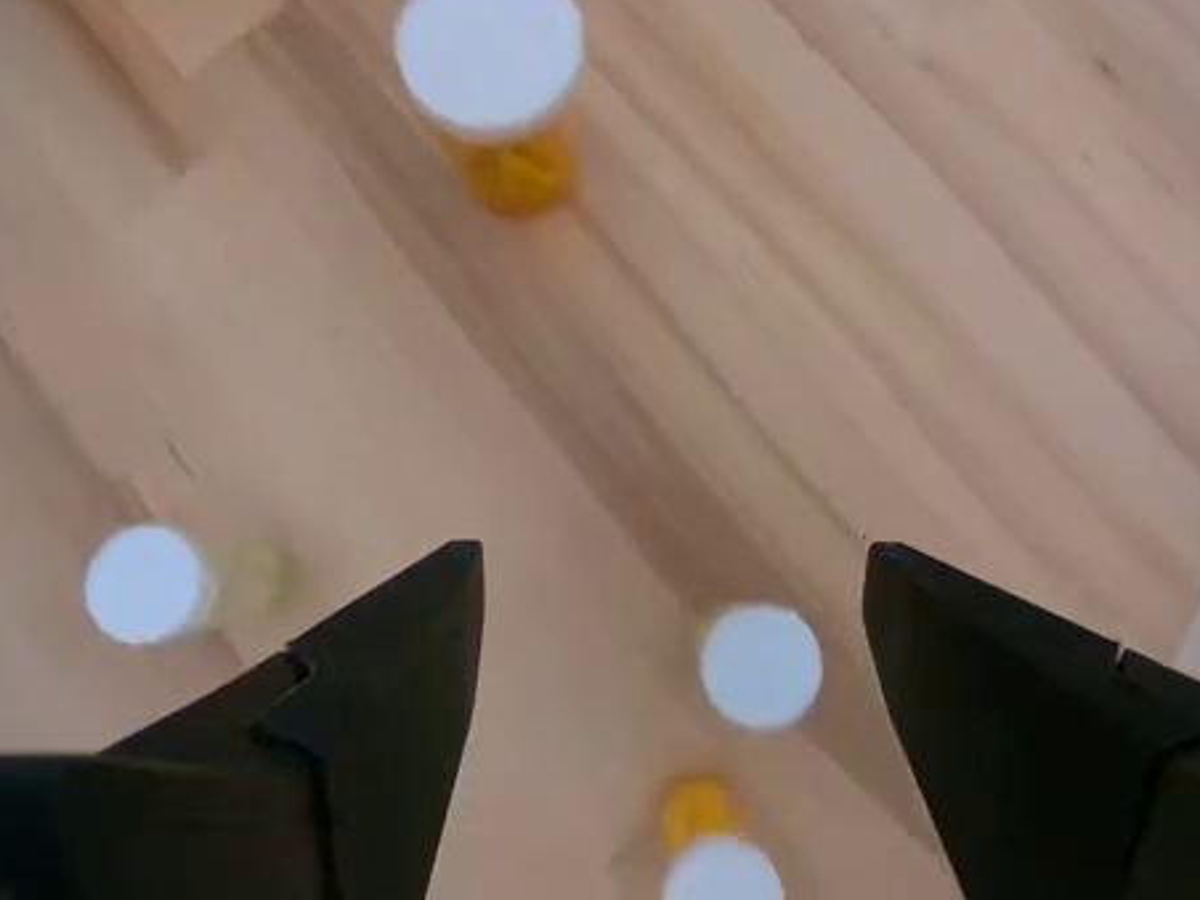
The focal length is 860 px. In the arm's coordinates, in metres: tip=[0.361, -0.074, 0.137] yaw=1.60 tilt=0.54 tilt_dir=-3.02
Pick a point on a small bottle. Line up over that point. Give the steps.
Small bottle: at (165, 596)
Spot straight below the gripper: (665, 578)
Gap right in the image ≈ -0.114 m
Gap up in the image ≈ -0.005 m
Image right, in the arm's axes = (cos(yaw), sin(yaw)) = (cos(1.60), sin(1.60)) = (-0.029, 1.000)
Image up, in the arm's axes = (-sin(yaw), cos(yaw)) = (-1.000, -0.029)
Move = gap right · image right + gap up · image up = -0.114 · (-0.029, 1.000) + (-0.005) · (-1.000, -0.029) = (0.008, -0.114) m
Target = tip + move = (0.361, -0.074) + (0.008, -0.114) = (0.369, -0.188) m
Distance to move = √(0.008² + (-0.114)²) = 0.114 m
Lined up already (within 0.02 m)? 0.114 ≥ 0.02, so no
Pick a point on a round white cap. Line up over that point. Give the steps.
Round white cap: at (489, 38)
Spot straight below the gripper: (665, 578)
Gap right in the image ≈ -0.043 m
Gap up in the image ≈ 0.129 m
Image right, in the arm's axes = (cos(yaw), sin(yaw)) = (cos(1.60), sin(1.60)) = (-0.029, 1.000)
Image up, in the arm's axes = (-sin(yaw), cos(yaw)) = (-1.000, -0.029)
Move = gap right · image right + gap up · image up = -0.043 · (-0.029, 1.000) + 0.129 · (-1.000, -0.029) = (-0.128, -0.047) m
Target = tip + move = (0.361, -0.074) + (-0.128, -0.047) = (0.233, -0.121) m
Distance to move = √((-0.128)² + (-0.047)²) = 0.136 m
Lined up already (within 0.02 m)? 0.136 ≥ 0.02, so no
